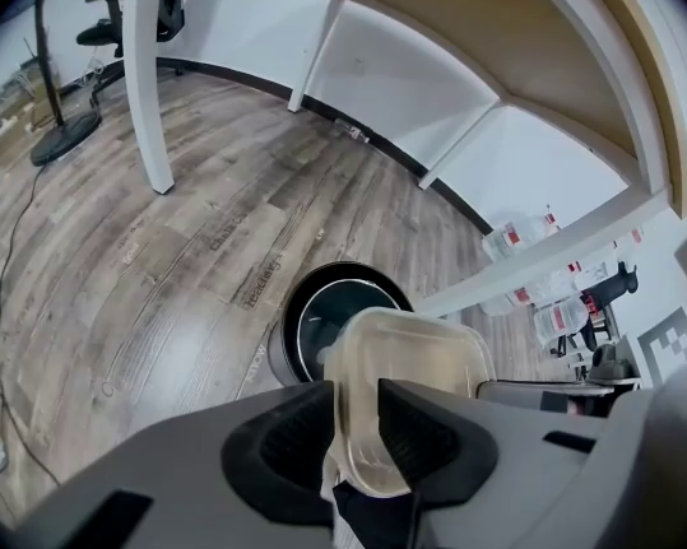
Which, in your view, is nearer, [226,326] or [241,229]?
[226,326]

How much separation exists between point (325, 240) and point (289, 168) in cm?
36.8

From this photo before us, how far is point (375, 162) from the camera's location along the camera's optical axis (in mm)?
1066

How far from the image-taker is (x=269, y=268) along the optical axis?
1.728 ft

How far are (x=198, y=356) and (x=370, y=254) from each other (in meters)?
0.605

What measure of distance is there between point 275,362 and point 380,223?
66.6 centimetres

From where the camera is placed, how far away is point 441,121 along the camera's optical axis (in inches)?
36.10

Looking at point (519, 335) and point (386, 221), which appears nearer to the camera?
point (386, 221)

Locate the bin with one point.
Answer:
[325, 312]

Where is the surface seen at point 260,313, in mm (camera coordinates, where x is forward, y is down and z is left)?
(465, 98, 209)

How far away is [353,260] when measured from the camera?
25.97 inches

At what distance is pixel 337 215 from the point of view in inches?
28.45

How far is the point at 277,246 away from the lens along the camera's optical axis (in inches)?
22.22

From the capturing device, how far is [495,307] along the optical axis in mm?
830

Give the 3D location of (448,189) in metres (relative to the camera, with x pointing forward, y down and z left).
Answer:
(1.218, -0.619, -0.731)

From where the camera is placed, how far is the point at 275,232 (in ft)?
1.912

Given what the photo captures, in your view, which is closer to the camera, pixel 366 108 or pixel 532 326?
pixel 366 108

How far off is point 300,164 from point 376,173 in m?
0.441
